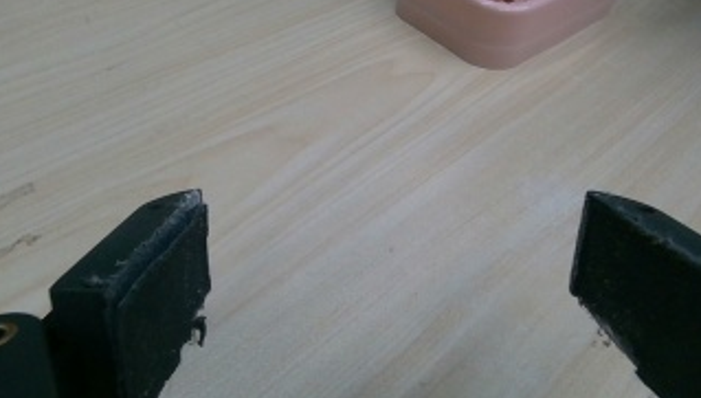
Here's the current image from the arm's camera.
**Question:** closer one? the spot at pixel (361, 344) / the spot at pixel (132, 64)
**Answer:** the spot at pixel (361, 344)

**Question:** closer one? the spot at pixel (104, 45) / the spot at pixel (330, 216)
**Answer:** the spot at pixel (330, 216)

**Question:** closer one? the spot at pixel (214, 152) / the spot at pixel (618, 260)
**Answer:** the spot at pixel (618, 260)

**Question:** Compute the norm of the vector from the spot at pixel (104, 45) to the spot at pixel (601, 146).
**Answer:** 0.256 metres

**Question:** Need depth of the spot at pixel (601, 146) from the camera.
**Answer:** 0.217 metres

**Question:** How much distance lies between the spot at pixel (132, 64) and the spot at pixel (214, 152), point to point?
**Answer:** 0.080 metres

